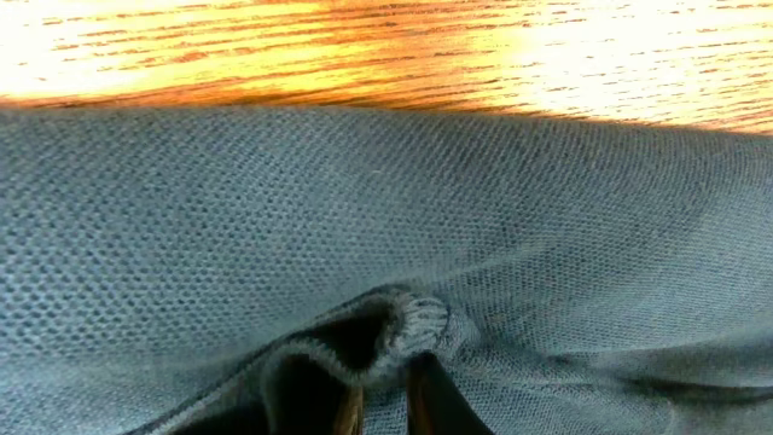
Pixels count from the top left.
Compute the distance along the gripper's forward axis from the finger tips to the cloth at (562, 239). In mm, please. Reply in plain English. -> Only counting the approach direction, the cloth at (562, 239) is forward of the fingertip plane by 6 mm.
is the cloth at (562, 239) on the gripper's right side
(Y/N) -> Y
